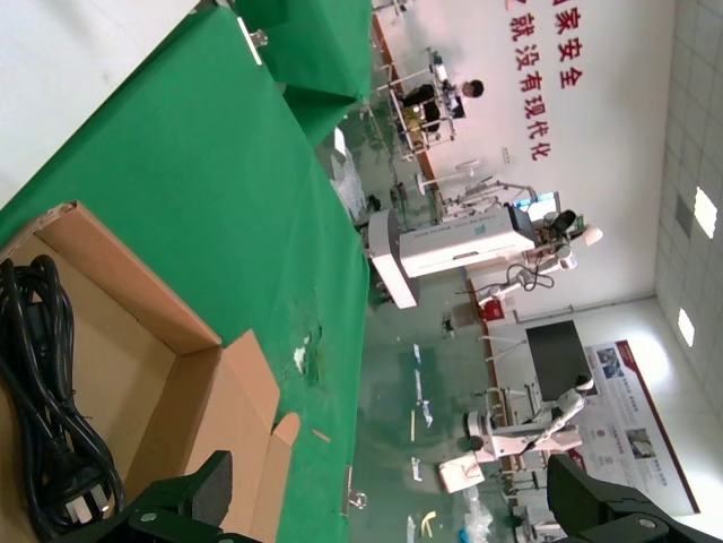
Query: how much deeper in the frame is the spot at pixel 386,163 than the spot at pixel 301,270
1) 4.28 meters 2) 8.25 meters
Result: 1
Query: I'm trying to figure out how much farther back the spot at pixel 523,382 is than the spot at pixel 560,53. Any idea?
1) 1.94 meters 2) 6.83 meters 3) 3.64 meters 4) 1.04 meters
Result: 1
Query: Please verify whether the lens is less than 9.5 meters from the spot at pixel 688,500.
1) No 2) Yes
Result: 2
